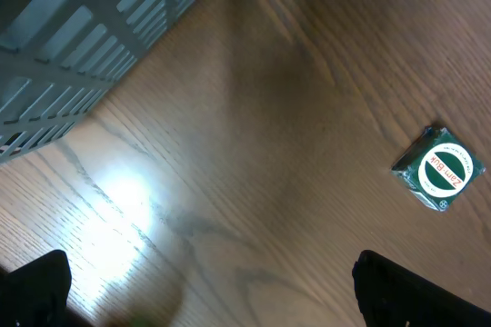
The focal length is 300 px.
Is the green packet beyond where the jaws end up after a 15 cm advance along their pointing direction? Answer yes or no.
Yes
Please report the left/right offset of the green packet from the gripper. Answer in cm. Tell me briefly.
Roughly 23 cm to the right for the green packet.
